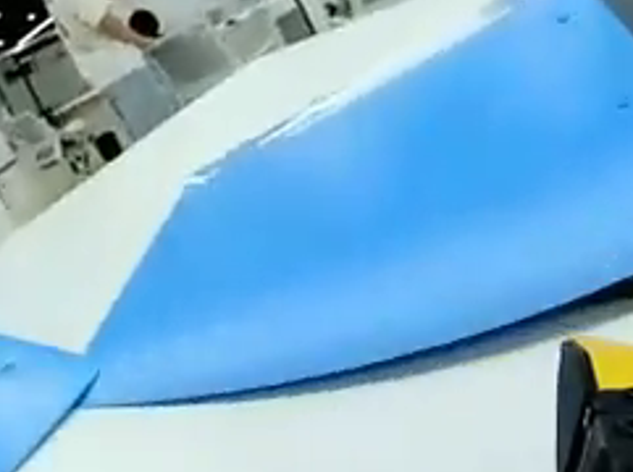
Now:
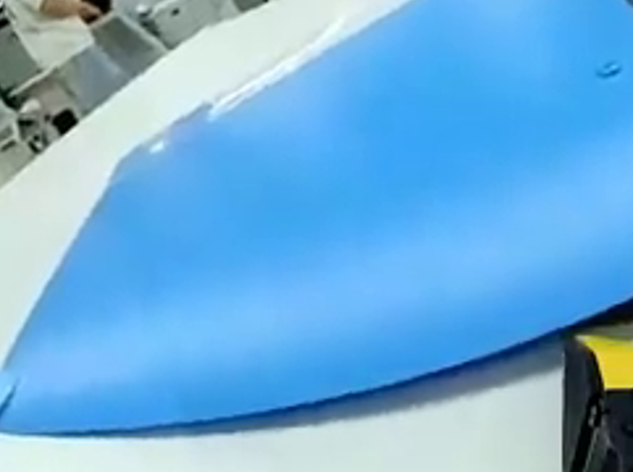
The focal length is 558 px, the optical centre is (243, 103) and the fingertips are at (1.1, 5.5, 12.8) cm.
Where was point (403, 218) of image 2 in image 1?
[441, 231]
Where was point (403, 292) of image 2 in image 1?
[439, 288]
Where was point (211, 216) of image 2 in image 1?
[277, 228]
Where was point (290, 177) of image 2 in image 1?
[347, 197]
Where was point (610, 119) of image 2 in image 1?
[619, 144]
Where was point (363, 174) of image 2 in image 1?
[407, 192]
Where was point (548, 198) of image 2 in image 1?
[557, 215]
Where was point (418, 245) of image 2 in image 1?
[453, 251]
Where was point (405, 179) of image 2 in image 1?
[444, 200]
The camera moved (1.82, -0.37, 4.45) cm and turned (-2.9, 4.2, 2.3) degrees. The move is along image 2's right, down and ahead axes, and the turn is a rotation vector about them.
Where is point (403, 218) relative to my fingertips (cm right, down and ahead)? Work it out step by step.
Match in image 1: (441, 231)
Lens distortion: too large to triangulate
Depth by eye ≈ 17.9 cm
Right of the camera ≈ 5.4 cm
Down from the camera ≈ 3.9 cm
From the fingertips = (right, down, depth) − fingertips = (5.4, 3.9, 17.9) − (1.1, 5.5, 12.8) = (4.3, -1.6, 5.1) cm
Between the fingers? no
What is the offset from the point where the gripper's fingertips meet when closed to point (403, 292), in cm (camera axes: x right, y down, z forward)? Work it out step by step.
Match in image 1: (439, 288)
Lens distortion: too large to triangulate
Depth by eye ≈ 15.6 cm
Right of the camera ≈ 4.8 cm
Down from the camera ≈ 5.7 cm
From the fingertips = (right, down, depth) − fingertips = (4.8, 5.7, 15.6) − (1.1, 5.5, 12.8) = (3.7, 0.2, 2.8) cm
Between the fingers? no
